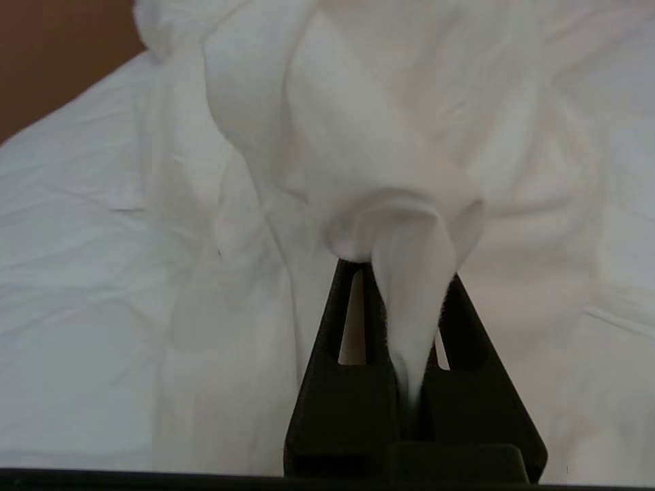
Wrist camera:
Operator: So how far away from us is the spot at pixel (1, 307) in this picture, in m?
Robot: around 0.471 meters
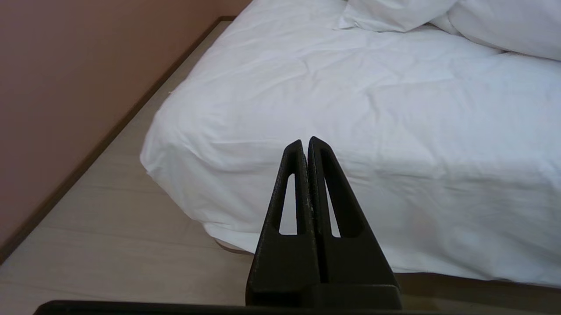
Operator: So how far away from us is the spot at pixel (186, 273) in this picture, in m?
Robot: around 0.875 meters
